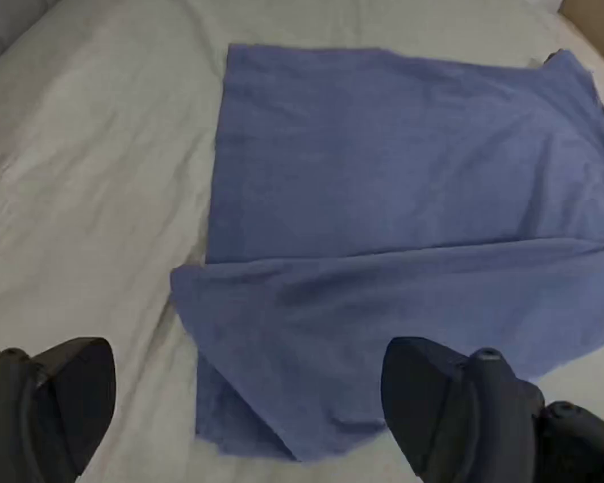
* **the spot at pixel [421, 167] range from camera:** 26.4 centimeters
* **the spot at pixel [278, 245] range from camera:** 21.6 centimeters
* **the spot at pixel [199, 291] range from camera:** 19.4 centimeters
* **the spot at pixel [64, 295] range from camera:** 17.9 centimeters
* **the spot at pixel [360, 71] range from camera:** 31.7 centimeters
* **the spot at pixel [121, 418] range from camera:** 15.3 centimeters
